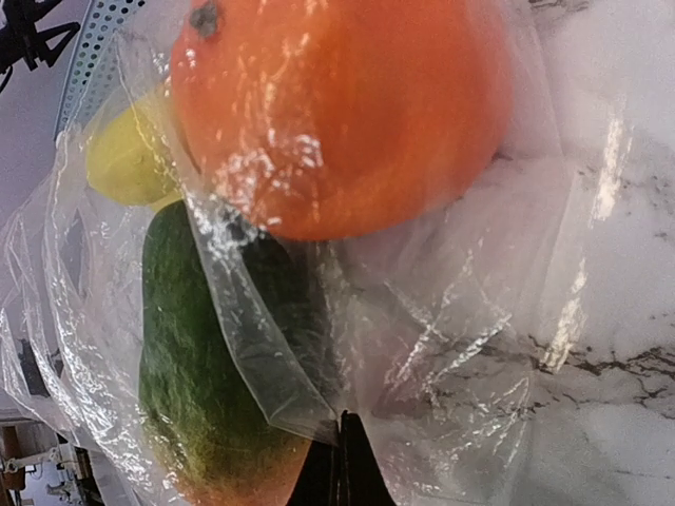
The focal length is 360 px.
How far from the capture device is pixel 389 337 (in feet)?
0.344

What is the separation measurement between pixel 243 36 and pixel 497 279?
0.081m

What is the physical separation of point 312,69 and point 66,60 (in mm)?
752

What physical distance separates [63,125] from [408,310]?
0.555 m

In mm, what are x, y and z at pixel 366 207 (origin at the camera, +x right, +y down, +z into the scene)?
(8, -9, 74)

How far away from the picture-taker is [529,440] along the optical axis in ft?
0.241

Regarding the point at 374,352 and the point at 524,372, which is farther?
the point at 374,352

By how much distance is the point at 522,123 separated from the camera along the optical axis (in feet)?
0.259

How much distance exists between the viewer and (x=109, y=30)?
322mm

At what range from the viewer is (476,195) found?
0.291ft

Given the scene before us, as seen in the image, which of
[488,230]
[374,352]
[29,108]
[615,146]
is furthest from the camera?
[29,108]

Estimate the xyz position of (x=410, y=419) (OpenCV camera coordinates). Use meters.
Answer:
(0.024, 0.050, 0.099)

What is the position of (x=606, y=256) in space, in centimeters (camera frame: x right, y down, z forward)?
(6.2, 0.1, 6.5)

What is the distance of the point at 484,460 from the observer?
8.1 cm

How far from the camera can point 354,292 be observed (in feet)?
0.365

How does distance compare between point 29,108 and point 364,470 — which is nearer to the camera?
point 364,470

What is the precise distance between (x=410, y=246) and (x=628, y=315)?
0.201 feet

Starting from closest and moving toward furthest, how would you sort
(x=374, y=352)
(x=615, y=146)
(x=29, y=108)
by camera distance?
(x=615, y=146), (x=374, y=352), (x=29, y=108)

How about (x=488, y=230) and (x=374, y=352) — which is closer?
(x=488, y=230)

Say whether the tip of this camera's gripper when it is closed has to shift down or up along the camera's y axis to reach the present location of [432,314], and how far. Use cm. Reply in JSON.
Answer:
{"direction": "up", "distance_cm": 3.4}

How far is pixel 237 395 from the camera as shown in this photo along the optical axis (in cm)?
8.9

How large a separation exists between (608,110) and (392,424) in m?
0.105

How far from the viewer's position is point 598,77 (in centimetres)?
6.4

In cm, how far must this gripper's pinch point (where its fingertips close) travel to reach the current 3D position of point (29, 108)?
77.1

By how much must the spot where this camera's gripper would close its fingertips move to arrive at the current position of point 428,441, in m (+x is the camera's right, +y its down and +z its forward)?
(0.028, 0.004, 0.000)

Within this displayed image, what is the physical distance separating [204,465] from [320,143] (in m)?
0.089

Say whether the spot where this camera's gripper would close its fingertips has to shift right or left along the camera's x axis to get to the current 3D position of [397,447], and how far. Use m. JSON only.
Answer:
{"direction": "right", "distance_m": 0.020}
